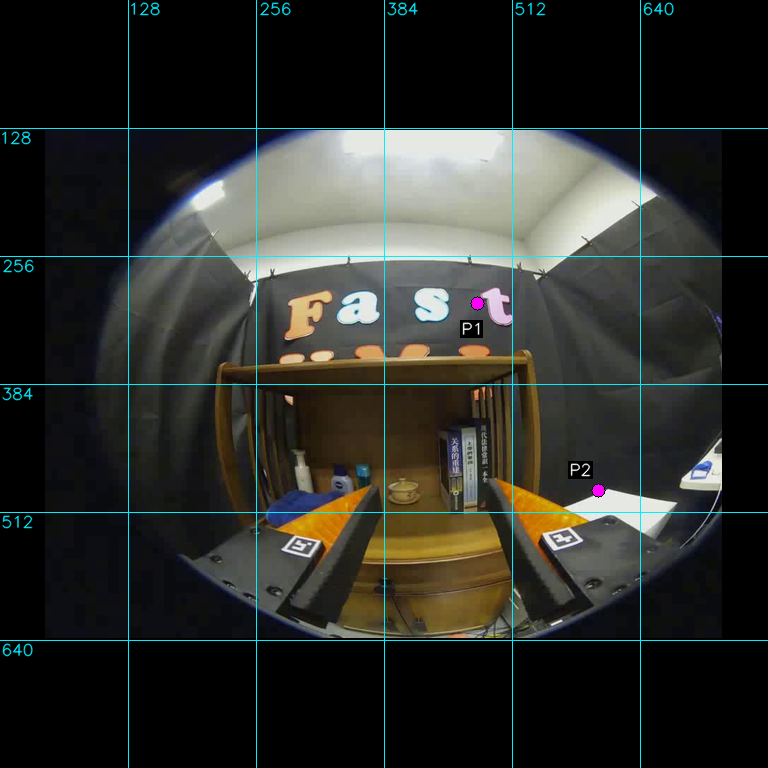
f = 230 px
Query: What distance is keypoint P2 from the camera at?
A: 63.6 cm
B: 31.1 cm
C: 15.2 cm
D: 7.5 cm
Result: A: 63.6 cm
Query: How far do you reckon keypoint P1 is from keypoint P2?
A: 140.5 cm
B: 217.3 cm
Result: A: 140.5 cm
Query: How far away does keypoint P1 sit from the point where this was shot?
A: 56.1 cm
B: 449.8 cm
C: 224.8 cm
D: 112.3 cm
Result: D: 112.3 cm
